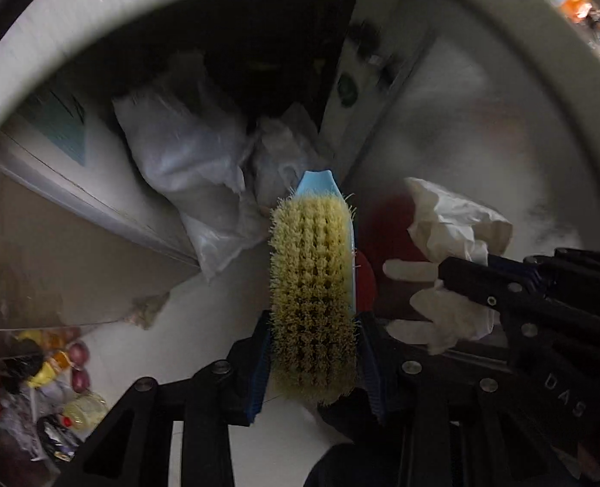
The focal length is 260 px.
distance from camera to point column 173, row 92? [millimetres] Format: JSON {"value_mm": 289}
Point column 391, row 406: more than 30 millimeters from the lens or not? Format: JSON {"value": true}
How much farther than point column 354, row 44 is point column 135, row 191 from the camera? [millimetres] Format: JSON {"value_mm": 112}
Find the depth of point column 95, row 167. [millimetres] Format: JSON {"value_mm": 229}
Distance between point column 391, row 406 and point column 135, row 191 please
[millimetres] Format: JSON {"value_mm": 424}
